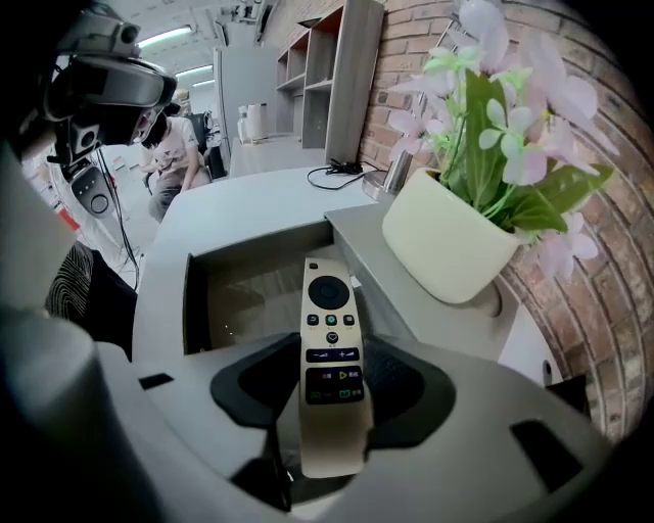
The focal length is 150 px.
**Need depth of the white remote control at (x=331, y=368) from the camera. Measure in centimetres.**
9.8 centimetres

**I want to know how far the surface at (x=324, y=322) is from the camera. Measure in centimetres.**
11.4 centimetres

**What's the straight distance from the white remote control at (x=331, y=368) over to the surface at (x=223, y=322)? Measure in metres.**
0.117 metres

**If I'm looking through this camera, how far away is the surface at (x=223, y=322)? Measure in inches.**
5.3 inches

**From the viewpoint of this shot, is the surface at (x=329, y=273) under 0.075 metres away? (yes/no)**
no

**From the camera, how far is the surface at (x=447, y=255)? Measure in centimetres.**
10.3 centimetres

